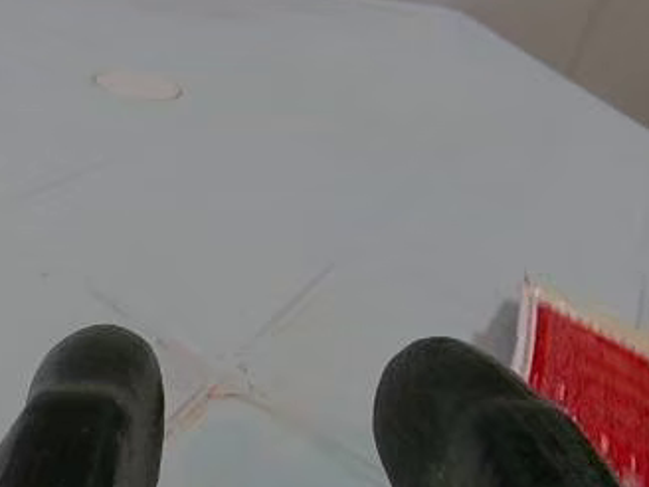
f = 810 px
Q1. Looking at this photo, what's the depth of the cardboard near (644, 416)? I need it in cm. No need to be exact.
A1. 24 cm

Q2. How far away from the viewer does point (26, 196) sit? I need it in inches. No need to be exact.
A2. 12 in

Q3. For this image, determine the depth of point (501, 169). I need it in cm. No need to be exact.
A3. 46 cm

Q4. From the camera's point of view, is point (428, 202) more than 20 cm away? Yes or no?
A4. Yes

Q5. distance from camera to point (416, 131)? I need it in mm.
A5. 483 mm

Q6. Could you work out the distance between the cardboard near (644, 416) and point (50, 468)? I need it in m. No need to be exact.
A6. 0.22 m

